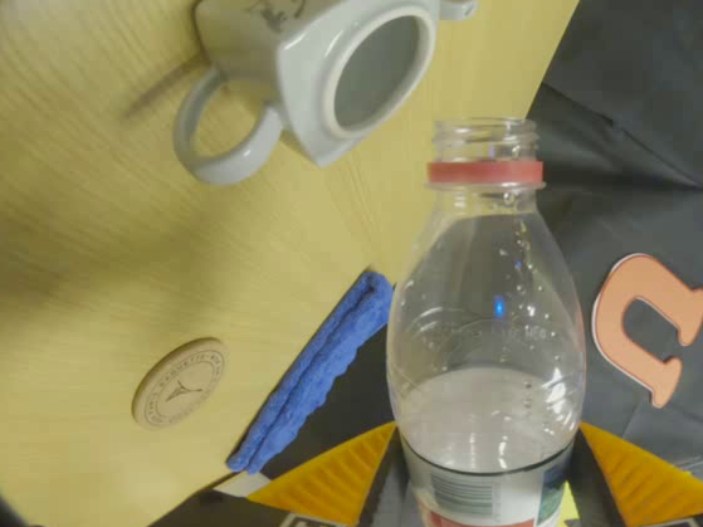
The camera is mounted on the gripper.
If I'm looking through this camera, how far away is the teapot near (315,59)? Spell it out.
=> Ten centimetres
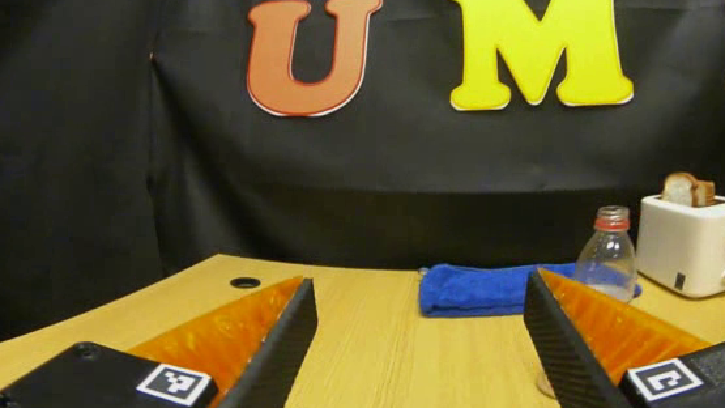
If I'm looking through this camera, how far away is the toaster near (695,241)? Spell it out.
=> Forty-two centimetres
